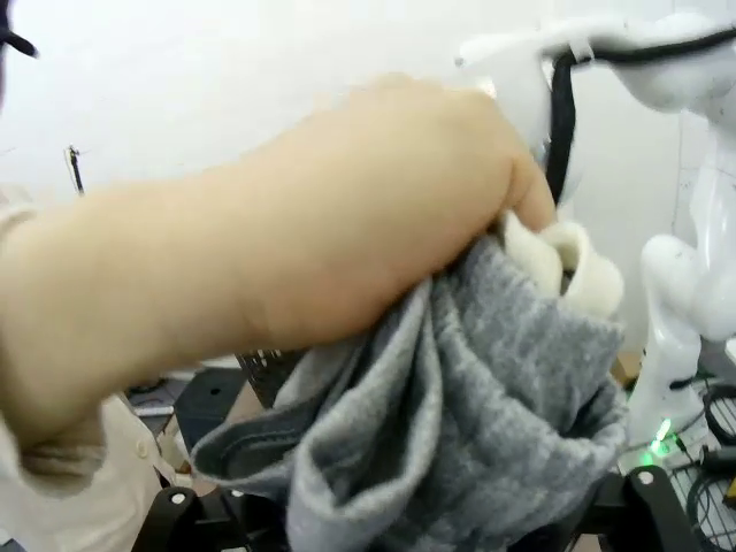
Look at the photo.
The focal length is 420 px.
Relative to the camera, point (110, 528) sits at a depth of 0.4 m.
Relative to the camera, point (224, 120) sits at a depth of 1.7 m.
Relative to the camera, point (154, 163) sits at a depth of 1.8 m.
